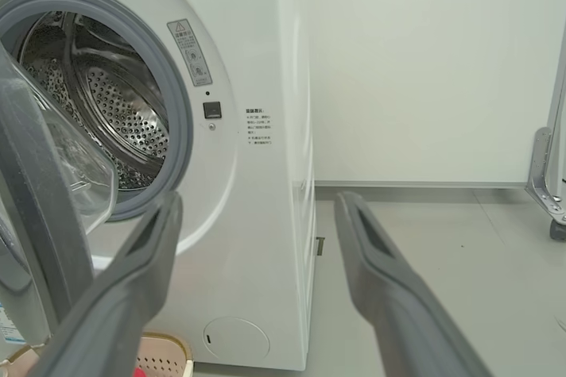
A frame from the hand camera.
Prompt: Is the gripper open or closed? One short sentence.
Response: The gripper is open.

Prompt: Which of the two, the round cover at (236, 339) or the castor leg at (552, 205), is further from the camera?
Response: The castor leg.

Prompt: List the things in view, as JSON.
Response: ["washing machine", "open machine door", "metal drum", "basket", "gripper fingers", "white panel", "caster wheel", "floor"]

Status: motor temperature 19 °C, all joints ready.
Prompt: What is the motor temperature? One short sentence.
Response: The motor temperature is 19 °C.

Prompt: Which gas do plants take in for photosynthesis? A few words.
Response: Carbon dioxide.

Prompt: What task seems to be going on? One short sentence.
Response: It looks like laundry is being loaded into or unloaded from a washing machine.

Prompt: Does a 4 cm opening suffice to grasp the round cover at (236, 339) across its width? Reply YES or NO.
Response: NO.

